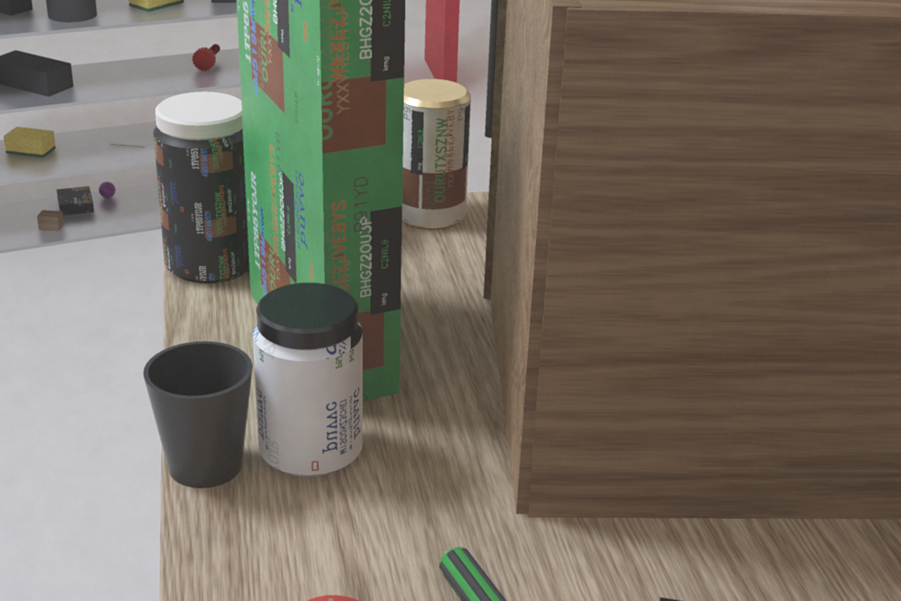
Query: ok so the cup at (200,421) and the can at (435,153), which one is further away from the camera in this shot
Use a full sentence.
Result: Comparing the cup at (200,421) with the can at (435,153), the object at greater depth is the can.
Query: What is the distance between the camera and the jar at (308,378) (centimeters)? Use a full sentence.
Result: In this image, the depth of the jar at (308,378) is roughly 79.1 centimetres.
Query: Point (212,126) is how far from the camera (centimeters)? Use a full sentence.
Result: Measured from the camera, point (212,126) is 99.0 centimetres away.
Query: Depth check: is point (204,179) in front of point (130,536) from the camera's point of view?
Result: Yes
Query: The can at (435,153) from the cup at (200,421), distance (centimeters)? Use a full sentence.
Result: The actual distance between the can at (435,153) and the cup at (200,421) is close to 41.3 centimetres.
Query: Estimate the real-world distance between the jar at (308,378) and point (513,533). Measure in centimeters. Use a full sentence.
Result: Measured in 3D, the distance from the jar at (308,378) to point (513,533) is 15.8 centimetres.
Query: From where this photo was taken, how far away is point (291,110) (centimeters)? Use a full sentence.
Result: Measured from the camera, point (291,110) is 85.1 centimetres away.
